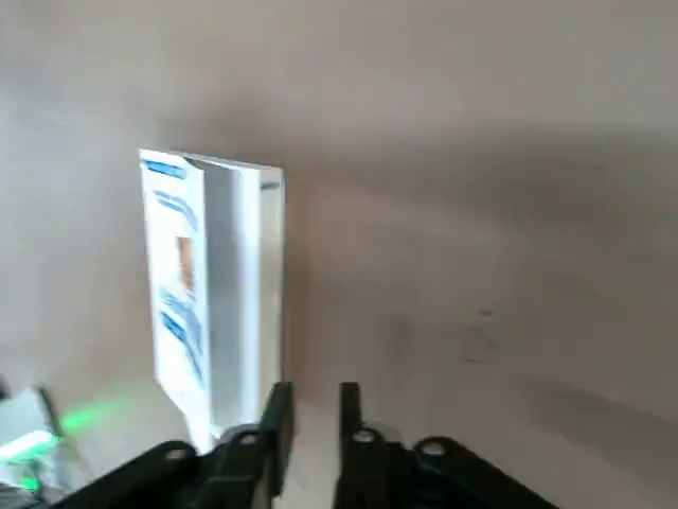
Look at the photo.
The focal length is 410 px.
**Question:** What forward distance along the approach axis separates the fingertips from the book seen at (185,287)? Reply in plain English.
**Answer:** In the gripper's forward direction, the gap from the tips to the book seen at (185,287) measures 17.7 centimetres.

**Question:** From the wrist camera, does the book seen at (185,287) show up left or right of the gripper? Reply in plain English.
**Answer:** The book seen at (185,287) is positioned to the gripper's left.

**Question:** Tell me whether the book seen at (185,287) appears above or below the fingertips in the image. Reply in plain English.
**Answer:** In the image, the book seen at (185,287) is above the fingertips.

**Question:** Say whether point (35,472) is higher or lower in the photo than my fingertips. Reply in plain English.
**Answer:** Point (35,472) is lower in the photo.

